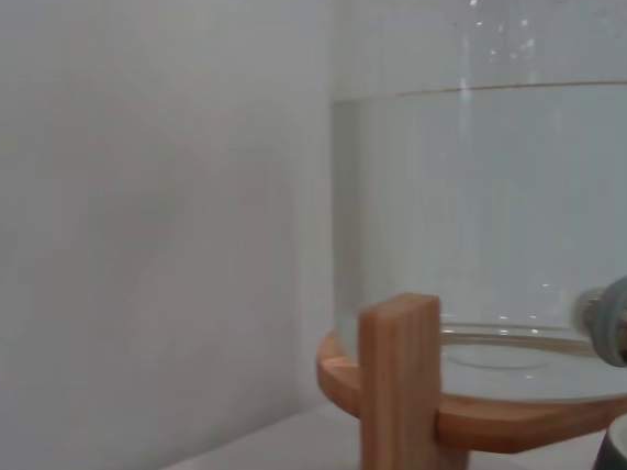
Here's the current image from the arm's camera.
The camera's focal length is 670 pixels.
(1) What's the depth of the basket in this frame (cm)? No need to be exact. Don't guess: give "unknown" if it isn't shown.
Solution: unknown
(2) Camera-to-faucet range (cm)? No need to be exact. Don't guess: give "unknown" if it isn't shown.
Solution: 23 cm.
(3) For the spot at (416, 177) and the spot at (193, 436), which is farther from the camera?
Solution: The spot at (193, 436).
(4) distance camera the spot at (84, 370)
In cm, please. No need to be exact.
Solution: 39 cm.
